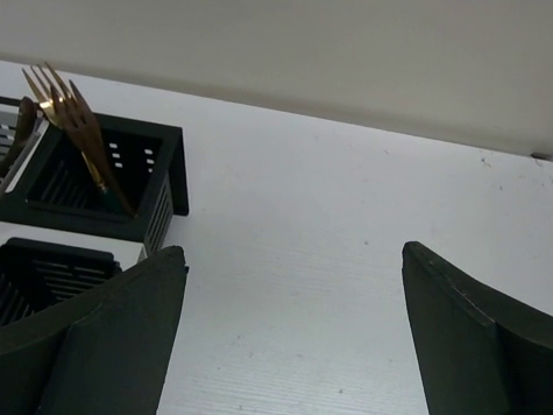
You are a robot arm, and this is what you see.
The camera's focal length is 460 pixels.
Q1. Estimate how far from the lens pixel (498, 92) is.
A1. 20.8 in.

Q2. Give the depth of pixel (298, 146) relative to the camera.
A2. 21.6 in.

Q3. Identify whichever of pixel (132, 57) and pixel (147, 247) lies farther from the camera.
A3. Pixel (132, 57).

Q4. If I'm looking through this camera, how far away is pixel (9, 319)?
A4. 13.1 in.

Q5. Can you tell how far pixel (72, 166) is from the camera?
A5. 15.0 in.

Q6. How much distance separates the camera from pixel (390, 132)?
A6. 22.8 in.

